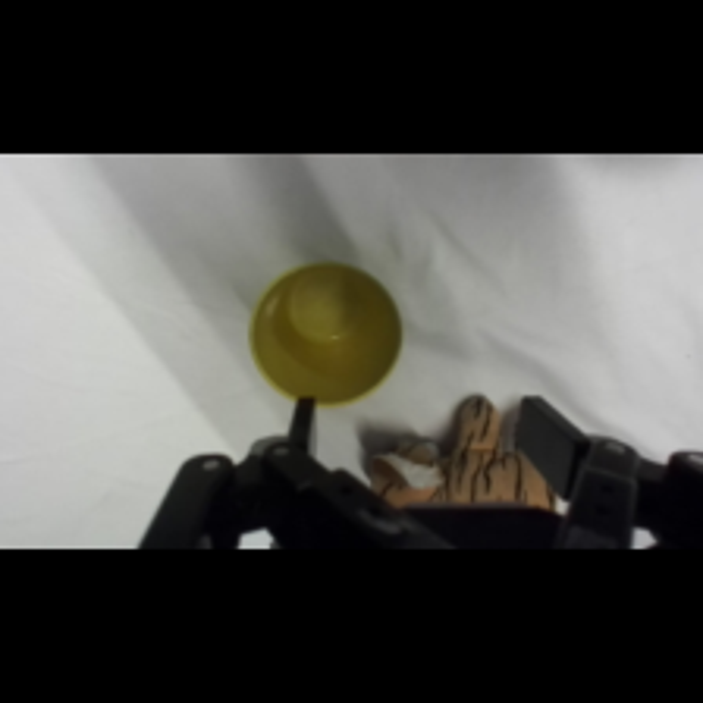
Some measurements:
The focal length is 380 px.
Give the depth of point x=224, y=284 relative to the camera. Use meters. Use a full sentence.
Point x=224, y=284 is at a depth of 0.257 meters.

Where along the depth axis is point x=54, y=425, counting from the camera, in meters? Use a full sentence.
The depth of point x=54, y=425 is 0.288 meters.

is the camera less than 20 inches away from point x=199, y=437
Yes.

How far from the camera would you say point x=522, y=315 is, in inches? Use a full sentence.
Seen from the camera, point x=522, y=315 lies at a depth of 10.7 inches.

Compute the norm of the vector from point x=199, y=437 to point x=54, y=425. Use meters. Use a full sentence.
The estimated distance from point x=54, y=425 to point x=199, y=437 is 0.107 meters.

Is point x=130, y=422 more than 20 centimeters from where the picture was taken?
Yes.

